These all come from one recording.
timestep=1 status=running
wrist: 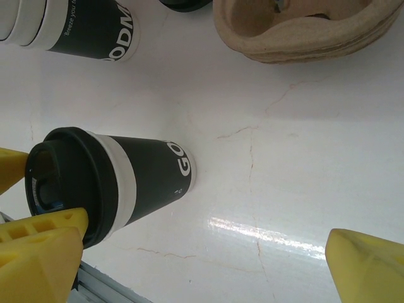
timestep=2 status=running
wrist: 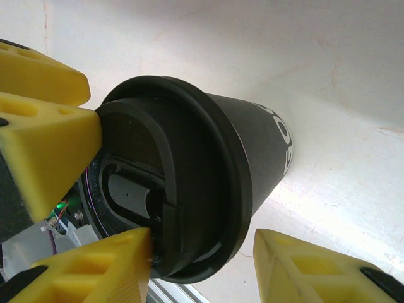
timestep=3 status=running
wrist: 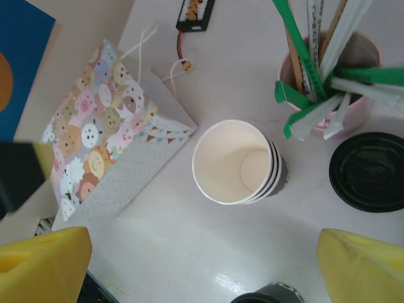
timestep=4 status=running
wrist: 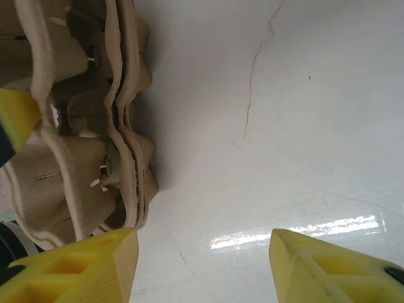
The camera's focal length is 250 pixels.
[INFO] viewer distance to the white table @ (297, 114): 0.180 m.
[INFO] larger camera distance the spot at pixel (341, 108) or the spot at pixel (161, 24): The spot at pixel (161, 24).
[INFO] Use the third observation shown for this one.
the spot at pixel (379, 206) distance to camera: 0.264 m.
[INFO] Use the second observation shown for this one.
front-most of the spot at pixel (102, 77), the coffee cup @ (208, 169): The coffee cup @ (208, 169).
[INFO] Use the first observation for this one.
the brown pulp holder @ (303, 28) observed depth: 0.132 m.
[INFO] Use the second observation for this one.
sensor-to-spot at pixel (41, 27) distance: 0.360 m.
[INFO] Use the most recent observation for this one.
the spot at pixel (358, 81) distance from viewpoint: 0.158 m.
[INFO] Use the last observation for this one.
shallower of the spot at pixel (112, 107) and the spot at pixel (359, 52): The spot at pixel (359, 52).
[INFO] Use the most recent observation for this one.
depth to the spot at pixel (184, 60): 0.215 m.
